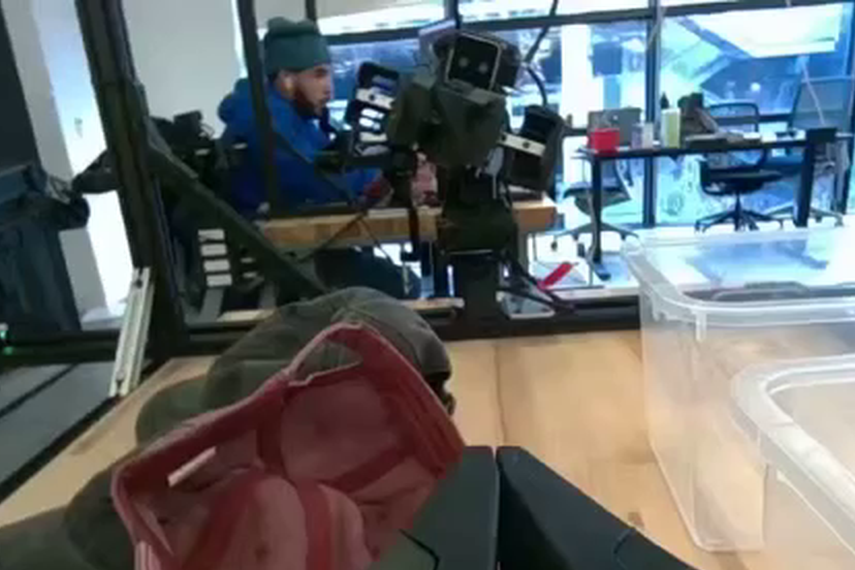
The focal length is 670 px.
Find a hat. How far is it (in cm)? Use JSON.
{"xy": [296, 50], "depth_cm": 174.3}
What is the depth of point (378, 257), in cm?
170.7
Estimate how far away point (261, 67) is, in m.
1.686
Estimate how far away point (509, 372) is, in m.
0.651
